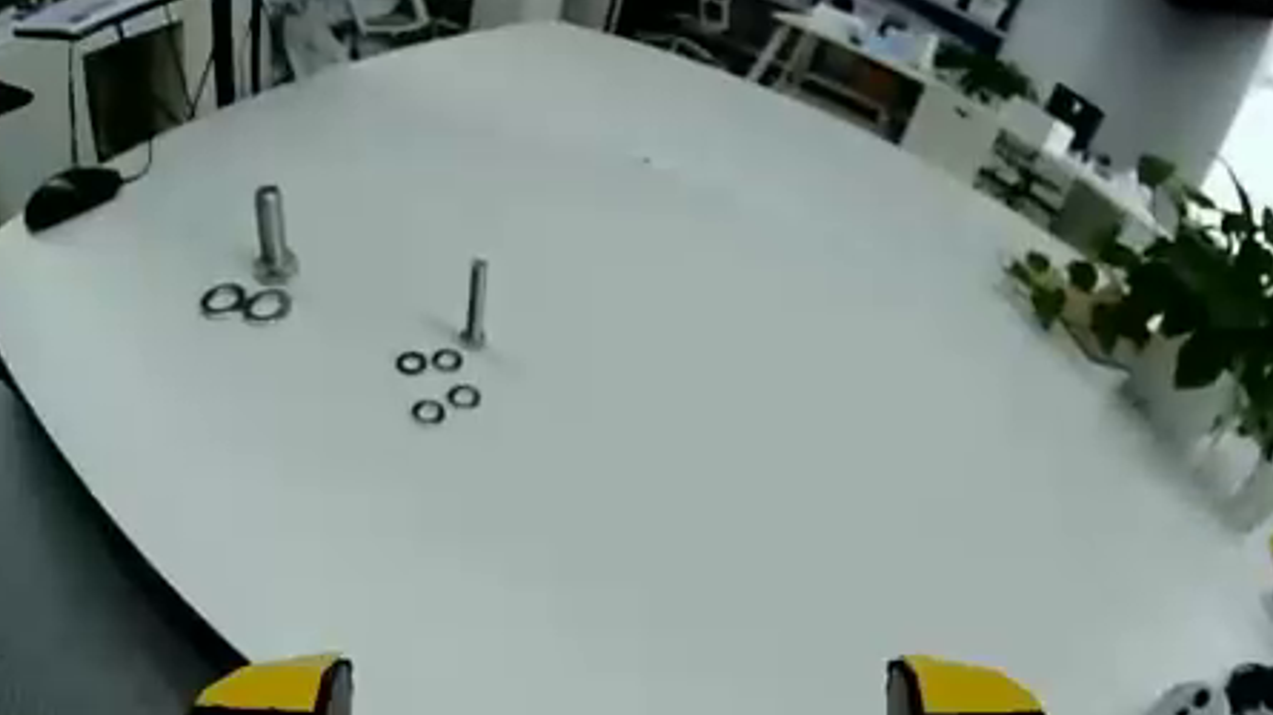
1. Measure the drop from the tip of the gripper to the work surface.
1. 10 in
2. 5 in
2
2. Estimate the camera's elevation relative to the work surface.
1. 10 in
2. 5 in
1
